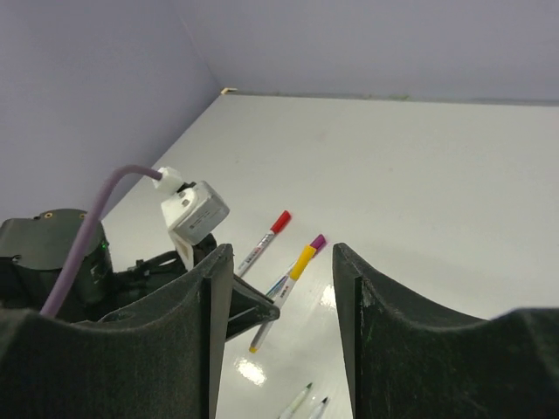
Q: How far back from the lens is pixel (191, 230)?
[A] 125 mm
[B] 266 mm
A: B
Q: How far back from the lens is pixel (88, 145)?
[A] 391 mm
[B] 218 mm
[C] 704 mm
A: C
Q: How far back from the lens is pixel (517, 284)?
[A] 373 mm
[B] 189 mm
A: A
Q: How far back from the lens is pixel (278, 179)?
[A] 400 mm
[B] 952 mm
[C] 617 mm
[D] 260 mm
A: C
